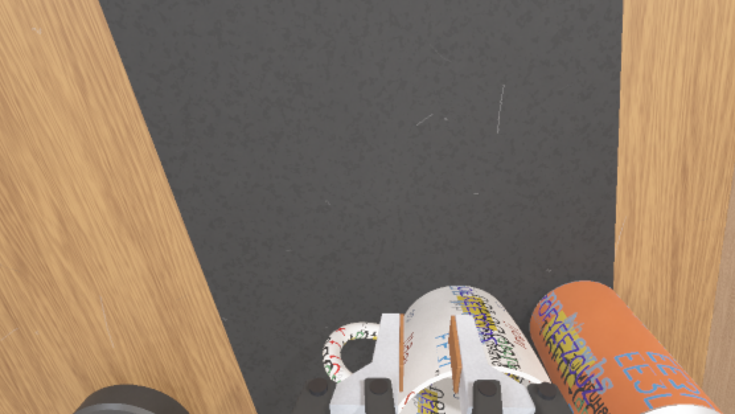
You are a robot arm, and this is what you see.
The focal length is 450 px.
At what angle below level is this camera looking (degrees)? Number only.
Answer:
70
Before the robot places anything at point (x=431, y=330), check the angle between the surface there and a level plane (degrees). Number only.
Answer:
85
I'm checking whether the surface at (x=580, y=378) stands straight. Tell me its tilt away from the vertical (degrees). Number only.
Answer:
0
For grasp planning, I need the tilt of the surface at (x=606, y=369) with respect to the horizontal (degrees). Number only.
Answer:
90
